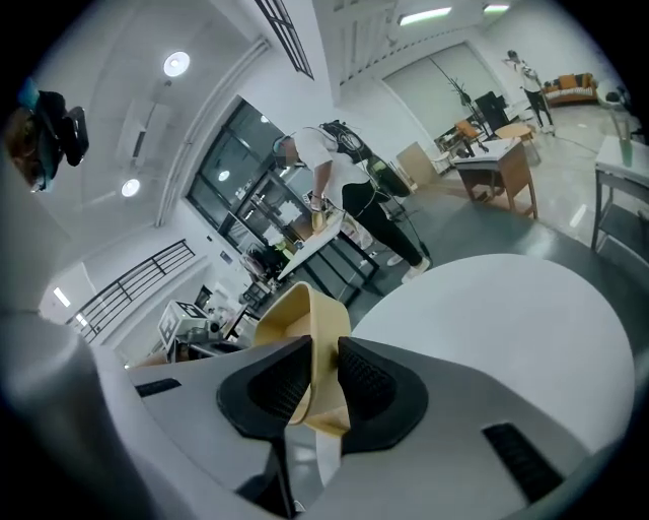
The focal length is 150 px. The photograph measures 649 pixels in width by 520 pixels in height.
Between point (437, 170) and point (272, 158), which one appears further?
point (272, 158)

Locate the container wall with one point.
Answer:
(304, 315)

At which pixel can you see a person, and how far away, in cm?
(345, 172), 93.8 cm

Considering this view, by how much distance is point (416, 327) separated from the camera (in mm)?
245

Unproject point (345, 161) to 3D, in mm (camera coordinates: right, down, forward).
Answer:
(135, -695, 927)

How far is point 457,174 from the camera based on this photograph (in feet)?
6.955

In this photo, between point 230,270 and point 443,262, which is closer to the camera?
point 443,262

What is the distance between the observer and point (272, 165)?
10.754 feet

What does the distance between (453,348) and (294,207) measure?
13.200 ft

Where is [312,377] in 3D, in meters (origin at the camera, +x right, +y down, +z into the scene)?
(-0.009, 0.077, 0.092)

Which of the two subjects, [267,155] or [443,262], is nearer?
[443,262]

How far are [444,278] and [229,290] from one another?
5.706 m

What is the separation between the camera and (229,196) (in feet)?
12.201

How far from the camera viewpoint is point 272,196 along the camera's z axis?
143.36 inches

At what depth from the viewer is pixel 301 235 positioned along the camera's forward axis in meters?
4.046

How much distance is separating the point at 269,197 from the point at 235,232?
5.067ft

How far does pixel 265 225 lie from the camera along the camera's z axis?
157.87 inches

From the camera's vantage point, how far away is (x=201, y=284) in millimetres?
4802

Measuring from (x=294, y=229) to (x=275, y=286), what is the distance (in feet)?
5.776
